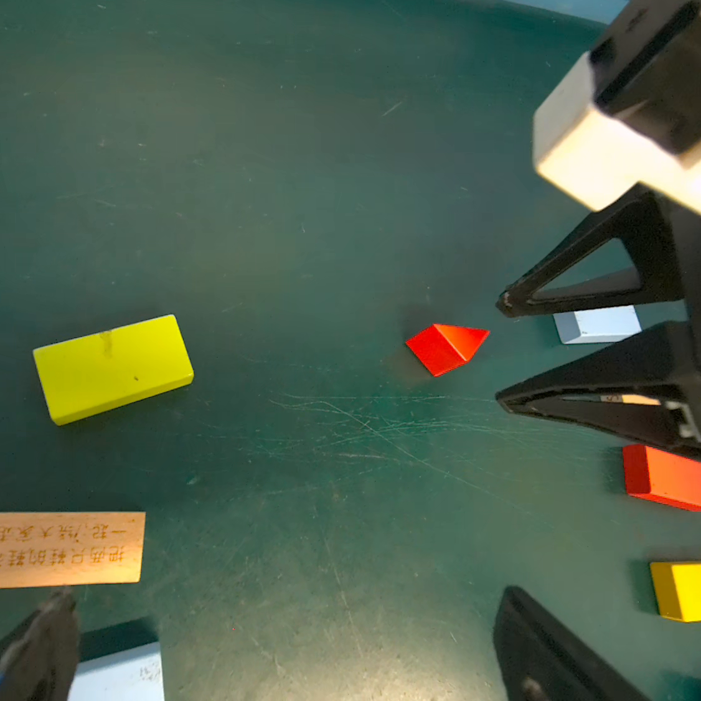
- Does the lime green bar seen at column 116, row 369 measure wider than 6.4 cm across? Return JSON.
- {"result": false}
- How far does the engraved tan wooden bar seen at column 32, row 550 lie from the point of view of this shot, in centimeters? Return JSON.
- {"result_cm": 15.9}
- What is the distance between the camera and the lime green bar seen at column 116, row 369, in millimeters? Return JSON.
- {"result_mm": 182}
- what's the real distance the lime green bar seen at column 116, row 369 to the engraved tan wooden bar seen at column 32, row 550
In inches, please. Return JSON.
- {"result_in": 2.8}
